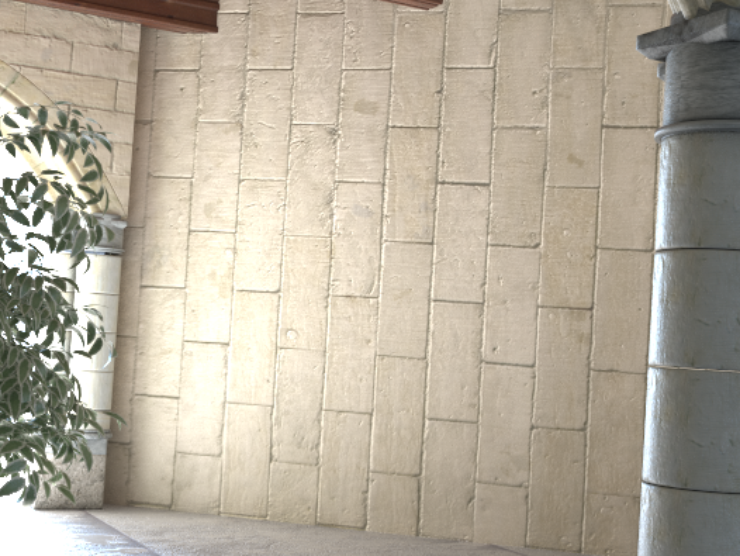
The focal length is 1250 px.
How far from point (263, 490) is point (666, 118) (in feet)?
17.5

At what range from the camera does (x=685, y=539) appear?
2.35m

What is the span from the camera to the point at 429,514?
711 cm

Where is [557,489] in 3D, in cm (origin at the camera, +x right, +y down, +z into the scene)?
(105, 118, 689)

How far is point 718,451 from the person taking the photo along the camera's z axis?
7.68ft

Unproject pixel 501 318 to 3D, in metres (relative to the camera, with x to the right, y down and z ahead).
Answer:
(0.75, 0.23, 7.06)

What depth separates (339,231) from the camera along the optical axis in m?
7.41

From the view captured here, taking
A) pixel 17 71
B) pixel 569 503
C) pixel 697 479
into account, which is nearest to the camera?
pixel 697 479

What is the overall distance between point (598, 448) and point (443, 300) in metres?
1.22

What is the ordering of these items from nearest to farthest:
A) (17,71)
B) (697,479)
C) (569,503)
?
(697,479) < (569,503) < (17,71)

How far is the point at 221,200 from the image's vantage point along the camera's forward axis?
7.66 meters

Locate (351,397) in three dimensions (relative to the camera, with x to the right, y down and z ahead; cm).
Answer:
(-11, 70, 731)

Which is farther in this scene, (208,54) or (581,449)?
(208,54)

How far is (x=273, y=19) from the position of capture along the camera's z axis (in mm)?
7643

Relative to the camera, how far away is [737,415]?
2.34 m

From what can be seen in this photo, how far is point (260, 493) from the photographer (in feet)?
24.4

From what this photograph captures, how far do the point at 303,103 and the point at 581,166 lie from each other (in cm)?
174

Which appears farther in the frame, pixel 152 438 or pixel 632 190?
pixel 152 438

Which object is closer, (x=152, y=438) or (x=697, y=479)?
(x=697, y=479)

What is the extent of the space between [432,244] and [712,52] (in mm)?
4838

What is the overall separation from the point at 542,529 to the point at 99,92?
144 inches

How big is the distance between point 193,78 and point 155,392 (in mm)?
1949

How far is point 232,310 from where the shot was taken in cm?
759
